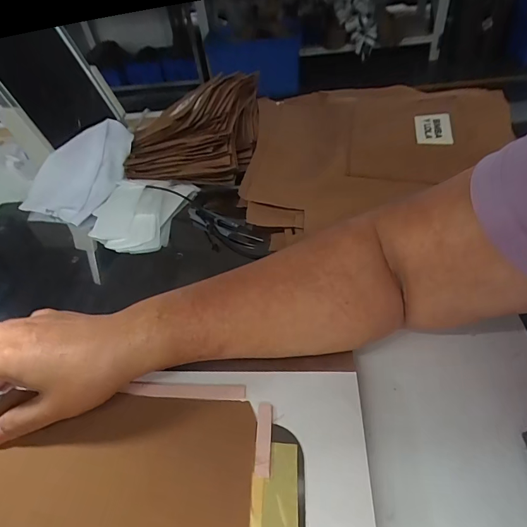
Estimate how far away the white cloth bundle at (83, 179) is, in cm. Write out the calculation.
Edges: (121, 123), (47, 216)
True size ~ 15.5 cm
Size in the image = sqrt((121 - 47)**2 + (216 - 123)**2) = 119 px
Focal length ~ 370 px
Distance from the camera = focal length * true size / size in the image = 370 * 15.5 / 119 = 48.2 cm
